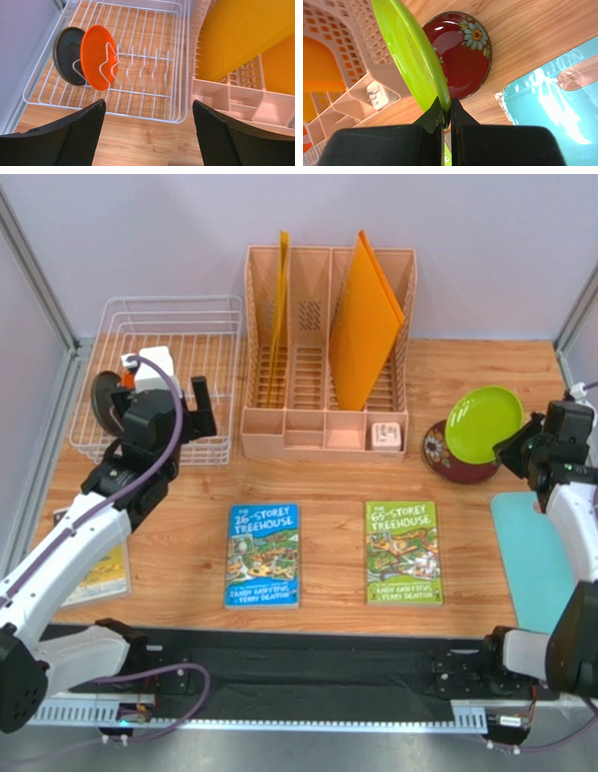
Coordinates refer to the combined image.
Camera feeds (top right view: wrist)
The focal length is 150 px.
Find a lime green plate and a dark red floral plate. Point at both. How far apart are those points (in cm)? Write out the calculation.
Lime green plate: at (407, 51), depth ≈ 17.9 cm
Dark red floral plate: at (462, 62), depth ≈ 27.0 cm
Offset in the image plane ≈ 7.5 cm
Depth offset = 27.0 − 17.9 = 9.1 cm
Total distance = √(offset in the image plane² + depth offset²) = √(7.5² + 9.1²) = 11.8 cm
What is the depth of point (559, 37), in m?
0.21
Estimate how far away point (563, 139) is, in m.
0.22
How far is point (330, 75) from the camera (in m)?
0.29
